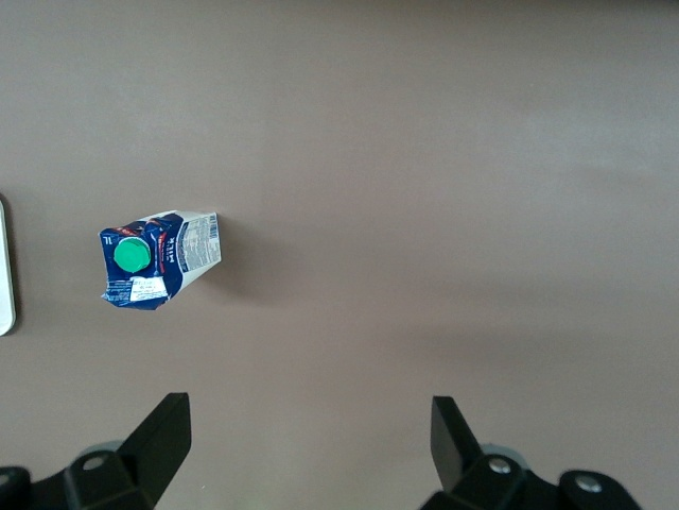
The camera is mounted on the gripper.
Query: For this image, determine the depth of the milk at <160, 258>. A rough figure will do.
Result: 0.41m
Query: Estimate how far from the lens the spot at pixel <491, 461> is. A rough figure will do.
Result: 0.11m
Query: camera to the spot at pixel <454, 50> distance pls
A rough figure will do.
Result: 0.55m
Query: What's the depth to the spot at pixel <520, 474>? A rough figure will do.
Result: 0.10m
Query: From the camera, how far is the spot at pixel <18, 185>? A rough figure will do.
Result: 0.57m
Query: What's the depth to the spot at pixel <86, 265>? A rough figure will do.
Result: 0.59m
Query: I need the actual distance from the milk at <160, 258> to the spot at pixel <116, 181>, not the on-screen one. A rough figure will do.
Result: 0.24m
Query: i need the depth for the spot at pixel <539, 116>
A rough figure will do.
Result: 0.57m
